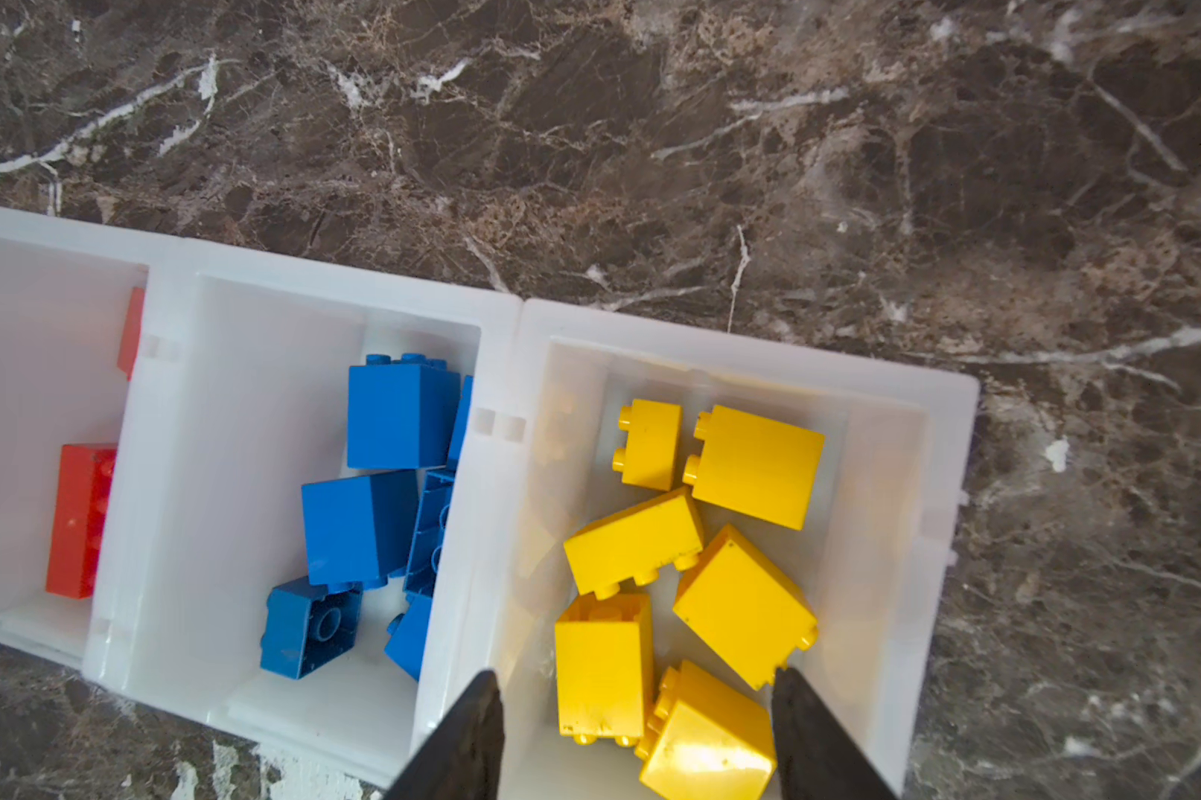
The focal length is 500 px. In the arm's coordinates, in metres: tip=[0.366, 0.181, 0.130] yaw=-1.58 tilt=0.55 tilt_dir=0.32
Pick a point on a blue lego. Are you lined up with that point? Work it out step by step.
Blue lego: at (313, 621)
Spot straight below the gripper: (676, 574)
Offset right in the picture ≈ -0.153 m
Offset up in the picture ≈ -0.024 m
Picture right, in the arm's axes = (cos(yaw), sin(yaw)) = (cos(-1.58), sin(-1.58)) = (-0.009, -1.000)
Picture up, in the arm's axes = (-sin(yaw), cos(yaw)) = (1.000, -0.009)
Move = offset right × picture right + offset up × picture up = -0.153 × (-0.009, -1.000) + (-0.024) × (1.000, -0.009) = (-0.023, 0.153) m
New position = tip + move = (0.366, 0.181) + (-0.023, 0.153) = (0.343, 0.334) m
Length of the move = √((-0.023)² + 0.153²) = 0.155 m
Lined up (within 0.02 m)? 0.155 ≥ 0.02, so no
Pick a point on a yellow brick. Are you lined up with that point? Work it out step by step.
Yellow brick: at (744, 608)
Spot straight below the gripper: (676, 574)
Offset right in the picture ≈ 0.023 m
Offset up in the picture ≈ -0.009 m
Picture right, in the arm's axes = (cos(yaw), sin(yaw)) = (cos(-1.58), sin(-1.58)) = (-0.009, -1.000)
Picture up, in the arm's axes = (-sin(yaw), cos(yaw)) = (1.000, -0.009)
Move = offset right × picture right + offset up × picture up = 0.023 × (-0.009, -1.000) + (-0.009) × (1.000, -0.009) = (-0.009, -0.023) m
New position = tip + move = (0.366, 0.181) + (-0.009, -0.023) = (0.357, 0.158) m
Length of the move = √((-0.009)² + (-0.023)²) = 0.025 m
Lined up (within 0.02 m)? 0.025 ≥ 0.02, so no
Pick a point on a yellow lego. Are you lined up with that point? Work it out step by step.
Yellow lego: at (705, 751)
Spot straight below the gripper: (676, 574)
Offset right in the picture ≈ 0.010 m
Offset up in the picture ≈ -0.056 m
Picture right, in the arm's axes = (cos(yaw), sin(yaw)) = (cos(-1.58), sin(-1.58)) = (-0.009, -1.000)
Picture up, in the arm's axes = (-sin(yaw), cos(yaw)) = (1.000, -0.009)
Move = offset right × picture right + offset up × picture up = 0.010 × (-0.009, -1.000) + (-0.056) × (1.000, -0.009) = (-0.056, -0.009) m
New position = tip + move = (0.366, 0.181) + (-0.056, -0.009) = (0.310, 0.172) m
Length of the move = √((-0.056)² + (-0.009)²) = 0.057 m
Lined up (within 0.02 m)? 0.057 ≥ 0.02, so no
